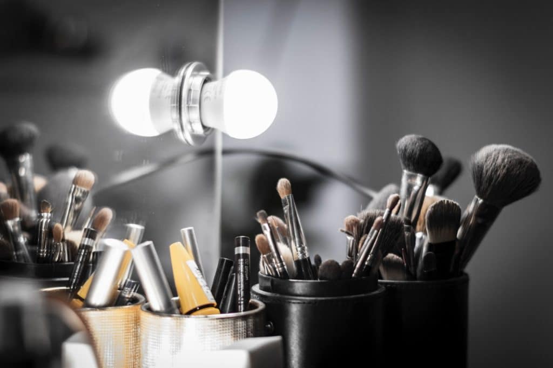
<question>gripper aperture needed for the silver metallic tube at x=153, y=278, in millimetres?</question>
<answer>16</answer>
